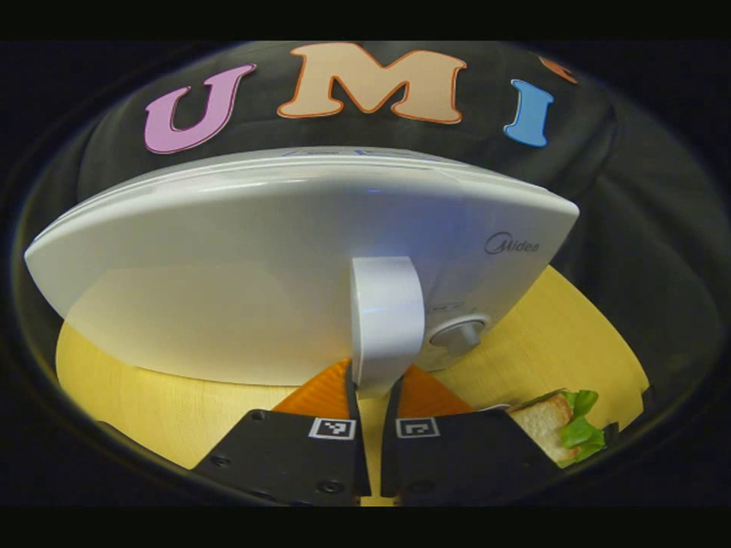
How far away from the viewer does the microwave @ <253, 251> sit?
Answer: It's 8.2cm away.
the point at <212, 405> or the point at <286, 173> nearer to camera
Answer: The point at <286, 173> sits closer.
Can you tell how far the upright white door handle @ <386, 327> is from the camera?
Answer: The upright white door handle @ <386, 327> sits about 7.5cm away.
Estimate the distance between the camera and the point at <512, 131>.
Answer: It's about 35.9cm away.
How far back from the lens is the point at <387, 371>?
Answer: 9.0cm, roughly.
